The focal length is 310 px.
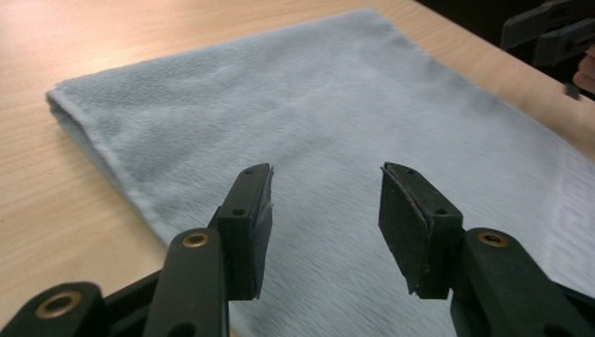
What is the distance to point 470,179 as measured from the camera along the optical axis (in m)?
0.25

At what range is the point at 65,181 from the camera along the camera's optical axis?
0.16 m

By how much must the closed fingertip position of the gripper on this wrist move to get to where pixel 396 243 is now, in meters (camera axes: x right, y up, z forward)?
(0.019, -0.015, -0.024)

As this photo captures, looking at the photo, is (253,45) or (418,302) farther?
(253,45)

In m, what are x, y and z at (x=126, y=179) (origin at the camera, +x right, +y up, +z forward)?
(-0.091, -0.005, 0.161)

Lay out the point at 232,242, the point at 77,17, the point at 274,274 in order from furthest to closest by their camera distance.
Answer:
1. the point at 77,17
2. the point at 274,274
3. the point at 232,242

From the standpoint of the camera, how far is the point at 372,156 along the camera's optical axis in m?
0.23

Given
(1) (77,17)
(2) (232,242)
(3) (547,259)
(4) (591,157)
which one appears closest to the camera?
(2) (232,242)

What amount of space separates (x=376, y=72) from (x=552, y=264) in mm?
214

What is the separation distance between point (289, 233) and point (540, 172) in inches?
9.81

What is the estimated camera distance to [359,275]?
0.552 feet

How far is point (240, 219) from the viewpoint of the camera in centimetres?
7.2

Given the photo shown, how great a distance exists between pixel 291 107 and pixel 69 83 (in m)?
0.14

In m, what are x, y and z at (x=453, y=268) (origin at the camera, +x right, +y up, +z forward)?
(0.037, -0.024, 0.073)

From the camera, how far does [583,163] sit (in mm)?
297

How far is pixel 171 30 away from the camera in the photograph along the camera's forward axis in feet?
0.91

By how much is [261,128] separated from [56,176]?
12.2 cm

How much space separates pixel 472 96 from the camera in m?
0.33

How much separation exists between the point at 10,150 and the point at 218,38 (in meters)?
0.19

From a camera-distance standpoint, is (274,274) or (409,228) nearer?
(409,228)

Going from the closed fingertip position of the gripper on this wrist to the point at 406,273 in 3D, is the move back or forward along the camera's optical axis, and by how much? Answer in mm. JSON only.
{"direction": "back", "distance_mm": 30}

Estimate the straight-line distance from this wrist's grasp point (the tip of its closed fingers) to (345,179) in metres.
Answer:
0.10

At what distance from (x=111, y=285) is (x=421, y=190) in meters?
0.14

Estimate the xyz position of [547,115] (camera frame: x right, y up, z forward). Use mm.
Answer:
(304, 64, 367)

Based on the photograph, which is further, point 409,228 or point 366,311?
point 366,311

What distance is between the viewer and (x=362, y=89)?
28.3 cm

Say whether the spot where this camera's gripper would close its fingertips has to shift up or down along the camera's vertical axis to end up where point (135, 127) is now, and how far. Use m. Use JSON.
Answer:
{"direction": "up", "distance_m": 0.032}
